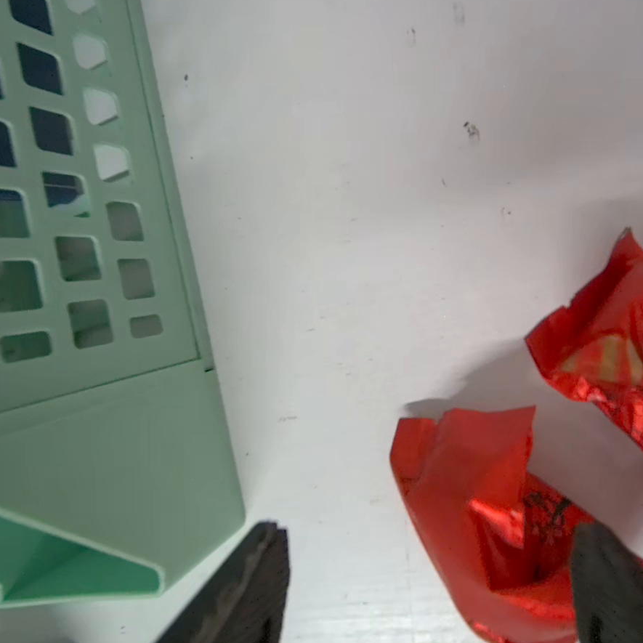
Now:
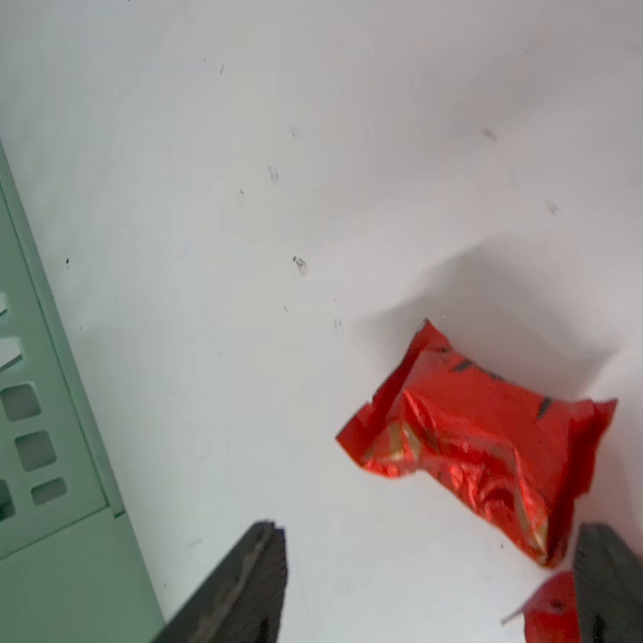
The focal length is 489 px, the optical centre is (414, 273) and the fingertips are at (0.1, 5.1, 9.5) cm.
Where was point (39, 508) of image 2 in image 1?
[135, 341]
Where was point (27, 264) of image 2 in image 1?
[141, 71]
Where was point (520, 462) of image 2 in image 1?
out of view
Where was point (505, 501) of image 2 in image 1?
out of view
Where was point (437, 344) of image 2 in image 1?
out of view
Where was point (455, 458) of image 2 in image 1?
out of view
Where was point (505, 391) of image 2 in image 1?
out of view
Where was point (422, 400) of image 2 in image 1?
out of view
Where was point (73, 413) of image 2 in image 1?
[174, 249]
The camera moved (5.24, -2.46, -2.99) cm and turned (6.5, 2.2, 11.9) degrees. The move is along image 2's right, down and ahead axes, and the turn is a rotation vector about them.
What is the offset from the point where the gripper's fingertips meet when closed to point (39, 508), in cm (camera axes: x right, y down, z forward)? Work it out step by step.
Match in image 1: (135, 341)
Lens distortion: small
With the camera's turn undone = (135, 341) rotated by (-6.5, -2.2, -11.9) degrees = (128, 462)
Shift in x = 128 - 39 = 89 px
Pixels from centre = 128 - 414 = -286 px
Depth = (focal length * move right - pixels from centre * move ahead) / shift = (489 * 5.24 - (-286) * (-2.99)) / 89 = (2562.36 - 855.14) / 89 = 1707.22 / 89 = 19.2 cm
Right of the camera: about -14.8 cm
Down from the camera: about 8.6 cm
From the fingertips = (right, down, depth) - fingertips = (-14.8, 8.6, 19.2) - (0.1, 5.1, 9.5) = (-14.9, 3.5, 9.7) cm
Would the fingertips close on that exact spot? no
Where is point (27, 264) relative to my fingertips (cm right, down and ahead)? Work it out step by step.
Match in image 1: (141, 71)
Lens distortion: small, but non-square pixels can throw off triangulation
Estimated depth: about 22.8 cm
Right of the camera = (x - centre x) * depth / focal length = (27 - 414) * 22.8 / 489 = -18.0 cm
Down from the camera = (y - centre y) * depth / focal length = (264 - 273) * 22.8 / 489 = -0.4 cm
From the fingertips = (right, down, depth) - fingertips = (-18.0, -0.4, 22.8) - (0.1, 5.1, 9.5) = (-18.1, -5.5, 13.3) cm
Would the fingertips close on that exact spot? no
